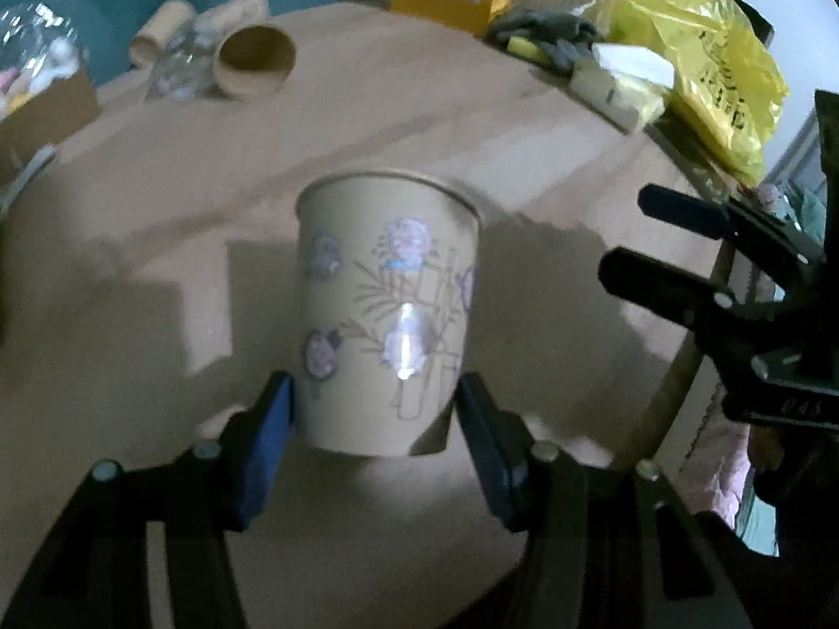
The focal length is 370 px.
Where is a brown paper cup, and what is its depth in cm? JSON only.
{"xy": [386, 242], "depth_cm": 10.2}
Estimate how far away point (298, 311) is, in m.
0.113
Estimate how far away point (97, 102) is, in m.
0.263
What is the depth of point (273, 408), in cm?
9.4
